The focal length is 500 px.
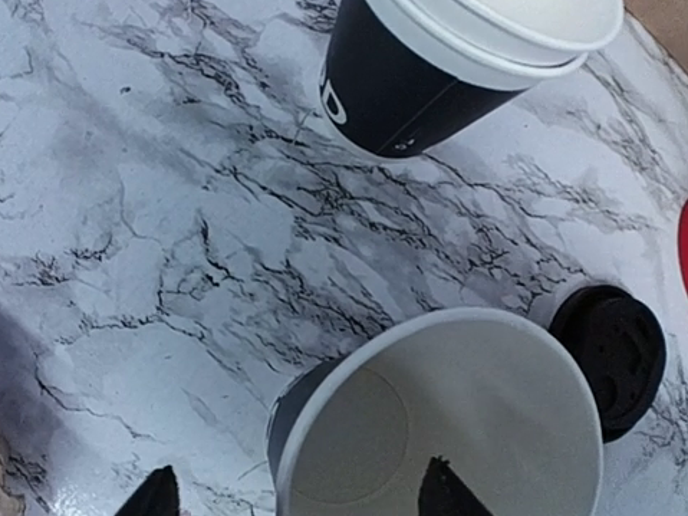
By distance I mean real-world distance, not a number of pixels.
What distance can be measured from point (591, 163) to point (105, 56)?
283 millimetres

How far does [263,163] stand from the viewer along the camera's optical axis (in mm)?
219

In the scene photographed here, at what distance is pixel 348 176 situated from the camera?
23.0cm

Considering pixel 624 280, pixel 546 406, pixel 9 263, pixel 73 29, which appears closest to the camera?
pixel 546 406

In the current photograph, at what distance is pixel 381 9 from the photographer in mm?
136

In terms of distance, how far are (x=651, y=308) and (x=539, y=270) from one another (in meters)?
0.10

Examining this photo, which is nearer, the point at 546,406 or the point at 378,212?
the point at 546,406

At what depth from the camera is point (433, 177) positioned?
0.24 m

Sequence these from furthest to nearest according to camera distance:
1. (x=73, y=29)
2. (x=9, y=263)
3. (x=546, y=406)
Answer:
(x=73, y=29) > (x=9, y=263) > (x=546, y=406)

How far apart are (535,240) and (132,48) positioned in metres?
0.23

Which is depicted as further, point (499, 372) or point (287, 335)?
point (287, 335)

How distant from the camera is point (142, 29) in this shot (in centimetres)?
21.4

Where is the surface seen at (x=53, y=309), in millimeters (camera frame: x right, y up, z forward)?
(-119, -22, 180)

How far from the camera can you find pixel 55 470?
0.548 ft

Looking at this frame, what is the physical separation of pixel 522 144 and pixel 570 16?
144mm

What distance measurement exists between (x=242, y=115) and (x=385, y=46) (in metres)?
0.10

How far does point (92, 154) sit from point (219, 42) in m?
0.08

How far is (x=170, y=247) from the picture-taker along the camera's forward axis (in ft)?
0.66

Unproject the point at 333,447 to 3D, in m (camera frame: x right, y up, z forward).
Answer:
(-0.003, -0.079, 0.198)

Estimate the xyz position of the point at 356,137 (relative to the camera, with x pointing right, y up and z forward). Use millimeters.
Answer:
(6, 52, 211)

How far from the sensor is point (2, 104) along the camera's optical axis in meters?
0.19

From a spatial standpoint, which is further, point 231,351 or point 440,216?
point 440,216

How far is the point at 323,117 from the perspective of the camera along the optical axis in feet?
0.76
